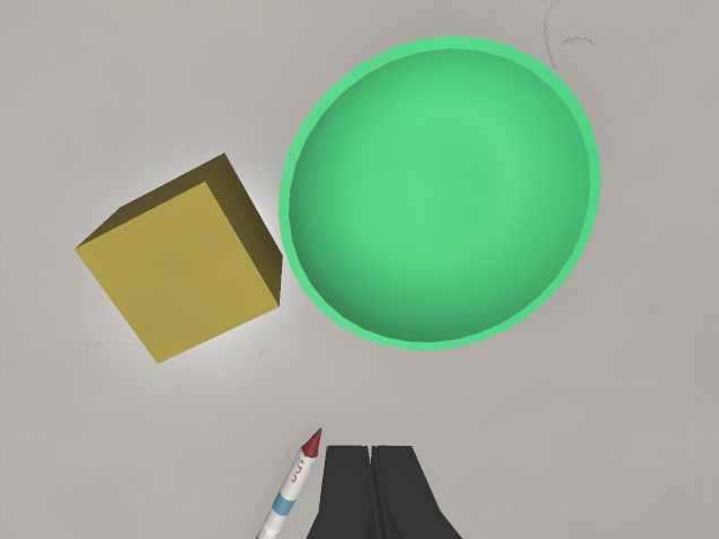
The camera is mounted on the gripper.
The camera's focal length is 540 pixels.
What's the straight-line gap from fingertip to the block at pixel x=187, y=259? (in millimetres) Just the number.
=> 69
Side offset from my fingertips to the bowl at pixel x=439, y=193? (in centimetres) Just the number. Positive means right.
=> +2.9
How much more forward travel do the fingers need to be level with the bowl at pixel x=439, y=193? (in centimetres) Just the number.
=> 7.7
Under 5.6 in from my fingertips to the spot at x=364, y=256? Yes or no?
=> Yes
